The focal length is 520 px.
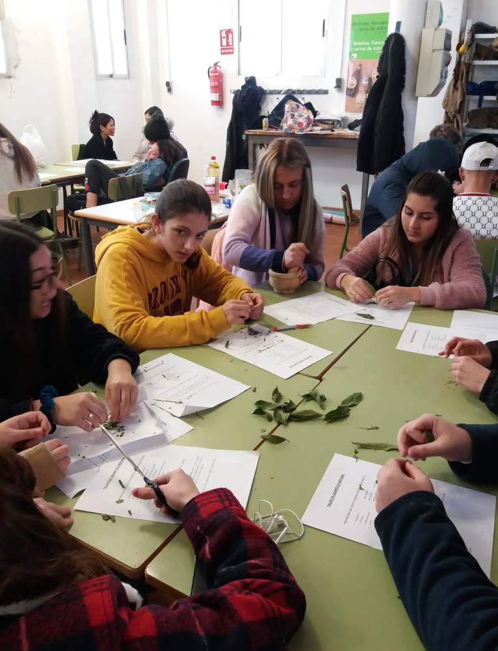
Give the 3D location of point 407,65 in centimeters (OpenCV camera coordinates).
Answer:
(129, -211, 420)

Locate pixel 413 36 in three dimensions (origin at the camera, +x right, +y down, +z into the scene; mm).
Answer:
(1302, -2294, 4094)

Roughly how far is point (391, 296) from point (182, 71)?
6.89 metres

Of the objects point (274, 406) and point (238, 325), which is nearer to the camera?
point (274, 406)

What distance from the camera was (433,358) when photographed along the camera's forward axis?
1550 millimetres

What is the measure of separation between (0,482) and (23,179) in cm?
383

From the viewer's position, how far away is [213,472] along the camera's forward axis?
105cm

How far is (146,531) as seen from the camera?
0.91m

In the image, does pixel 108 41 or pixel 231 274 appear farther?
pixel 108 41

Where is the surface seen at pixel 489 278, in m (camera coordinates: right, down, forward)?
(1.08, -0.21, 2.32)

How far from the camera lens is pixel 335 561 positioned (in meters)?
0.85

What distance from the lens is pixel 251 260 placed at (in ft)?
7.26

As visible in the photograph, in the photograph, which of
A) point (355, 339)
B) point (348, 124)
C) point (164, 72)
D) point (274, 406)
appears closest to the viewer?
point (274, 406)

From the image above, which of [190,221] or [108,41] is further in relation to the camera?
[108,41]

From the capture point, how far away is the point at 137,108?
7824 millimetres

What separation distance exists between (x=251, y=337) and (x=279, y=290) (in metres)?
0.46

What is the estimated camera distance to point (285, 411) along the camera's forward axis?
49.6 inches

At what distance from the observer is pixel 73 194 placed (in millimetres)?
5461

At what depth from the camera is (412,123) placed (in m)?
4.51

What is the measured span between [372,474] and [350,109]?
6179mm

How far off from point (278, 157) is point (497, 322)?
111 cm

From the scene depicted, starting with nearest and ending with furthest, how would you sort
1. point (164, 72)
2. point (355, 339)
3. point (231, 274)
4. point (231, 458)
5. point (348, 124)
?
point (231, 458) → point (355, 339) → point (231, 274) → point (348, 124) → point (164, 72)

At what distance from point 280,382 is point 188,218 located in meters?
0.68
